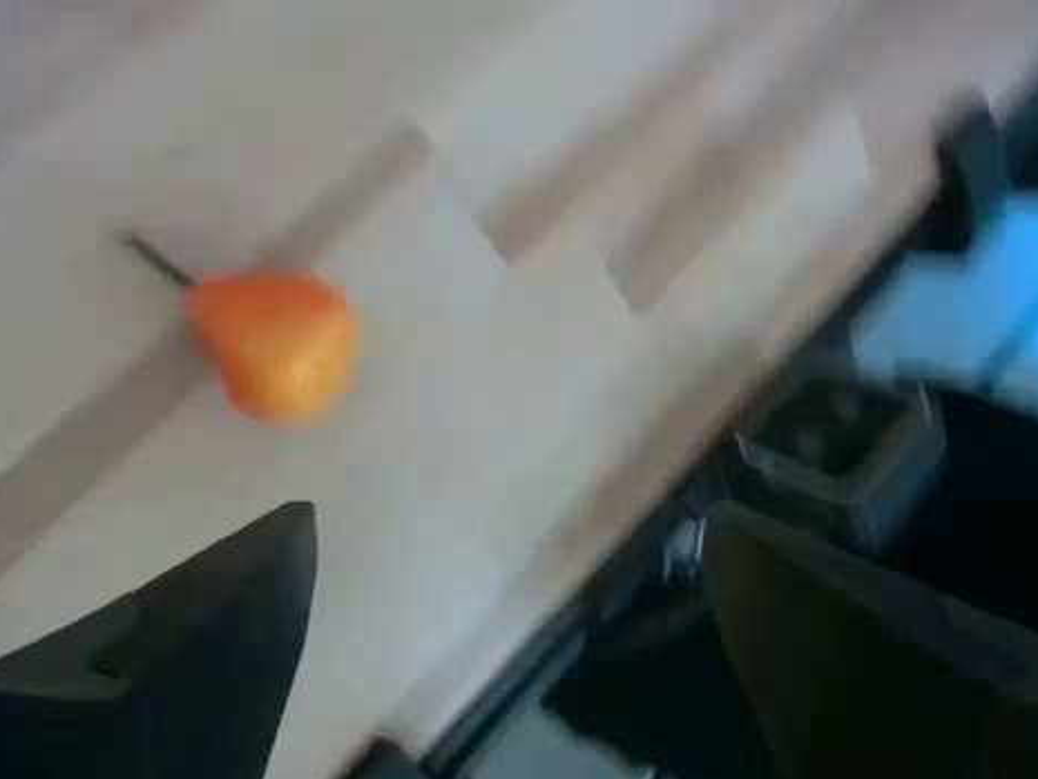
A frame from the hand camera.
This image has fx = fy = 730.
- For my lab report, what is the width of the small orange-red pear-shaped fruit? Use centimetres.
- 2.8 cm
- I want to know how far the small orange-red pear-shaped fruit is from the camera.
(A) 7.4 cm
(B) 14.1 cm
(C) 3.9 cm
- B
